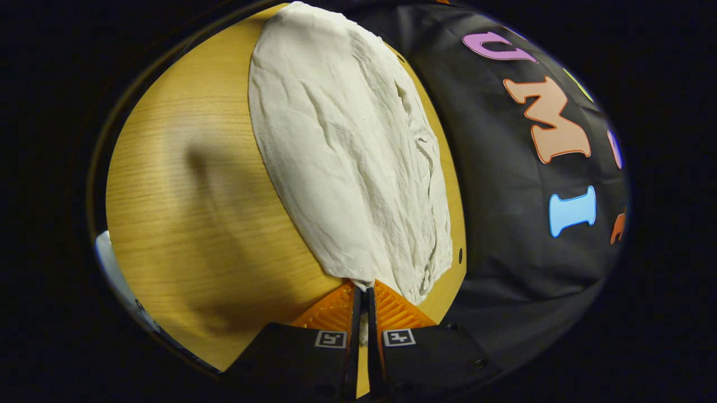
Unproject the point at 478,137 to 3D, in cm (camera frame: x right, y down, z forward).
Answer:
(43.6, -28.4, 50.7)

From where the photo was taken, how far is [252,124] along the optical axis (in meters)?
0.087

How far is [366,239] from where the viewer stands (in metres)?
0.134

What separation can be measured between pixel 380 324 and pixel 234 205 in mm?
106

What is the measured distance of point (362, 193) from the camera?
139 mm

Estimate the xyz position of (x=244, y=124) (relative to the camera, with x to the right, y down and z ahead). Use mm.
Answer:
(-71, -57, 83)

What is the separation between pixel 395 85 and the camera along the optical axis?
199mm

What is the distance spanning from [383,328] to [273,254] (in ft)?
0.251

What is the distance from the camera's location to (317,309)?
3.49 inches

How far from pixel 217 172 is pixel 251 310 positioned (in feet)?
0.295

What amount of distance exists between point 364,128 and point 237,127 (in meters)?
0.108

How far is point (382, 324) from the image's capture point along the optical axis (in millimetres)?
75

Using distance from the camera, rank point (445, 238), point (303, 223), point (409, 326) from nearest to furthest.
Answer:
1. point (409, 326)
2. point (303, 223)
3. point (445, 238)

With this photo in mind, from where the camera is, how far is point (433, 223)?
23.0 cm

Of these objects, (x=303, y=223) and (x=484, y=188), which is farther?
(x=484, y=188)

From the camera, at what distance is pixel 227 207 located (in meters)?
0.076

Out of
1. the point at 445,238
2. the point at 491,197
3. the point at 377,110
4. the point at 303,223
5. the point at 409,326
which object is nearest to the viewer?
the point at 409,326

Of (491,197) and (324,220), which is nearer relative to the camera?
(324,220)

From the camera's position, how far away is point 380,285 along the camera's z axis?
0.417ft

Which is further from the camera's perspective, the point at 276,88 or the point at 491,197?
the point at 491,197

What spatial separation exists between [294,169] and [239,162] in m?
0.035

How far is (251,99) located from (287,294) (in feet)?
0.473

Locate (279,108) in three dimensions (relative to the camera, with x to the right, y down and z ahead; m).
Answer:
(-0.052, -0.072, 0.093)
